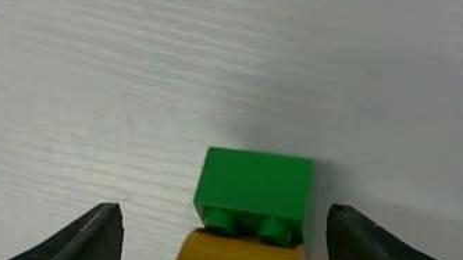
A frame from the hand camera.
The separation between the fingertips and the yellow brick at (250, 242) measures 11 mm.
